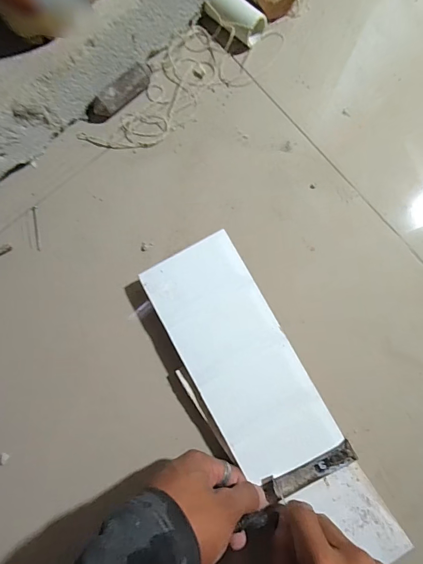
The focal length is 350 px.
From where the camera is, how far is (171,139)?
39.0 centimetres

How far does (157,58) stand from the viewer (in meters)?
0.401

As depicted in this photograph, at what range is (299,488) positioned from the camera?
32.0cm

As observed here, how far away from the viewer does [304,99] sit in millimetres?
393

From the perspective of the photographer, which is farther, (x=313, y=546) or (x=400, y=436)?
(x=400, y=436)

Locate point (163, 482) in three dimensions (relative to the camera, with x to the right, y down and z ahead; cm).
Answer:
(-3.6, 15.2, 26.7)

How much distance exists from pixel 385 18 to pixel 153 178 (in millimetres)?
320

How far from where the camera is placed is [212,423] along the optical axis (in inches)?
13.16

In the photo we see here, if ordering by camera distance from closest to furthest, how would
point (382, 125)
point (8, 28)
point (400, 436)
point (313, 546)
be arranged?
point (313, 546) < point (8, 28) < point (400, 436) < point (382, 125)

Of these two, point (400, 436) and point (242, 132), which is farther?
point (242, 132)

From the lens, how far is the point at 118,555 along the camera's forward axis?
0.212m

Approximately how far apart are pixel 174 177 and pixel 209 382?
0.723ft

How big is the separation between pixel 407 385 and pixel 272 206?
230 millimetres

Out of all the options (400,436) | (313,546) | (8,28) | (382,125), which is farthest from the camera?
(382,125)

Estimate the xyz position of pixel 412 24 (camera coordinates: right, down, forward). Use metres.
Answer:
(0.228, -0.291, 0.397)

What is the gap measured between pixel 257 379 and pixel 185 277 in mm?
122

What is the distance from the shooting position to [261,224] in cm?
37.9

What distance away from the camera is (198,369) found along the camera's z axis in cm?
33.8

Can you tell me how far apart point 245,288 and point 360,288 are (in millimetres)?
124

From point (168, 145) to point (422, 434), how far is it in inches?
15.66

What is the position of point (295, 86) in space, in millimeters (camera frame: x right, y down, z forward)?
(95, -220, 395)

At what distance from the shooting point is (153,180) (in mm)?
386
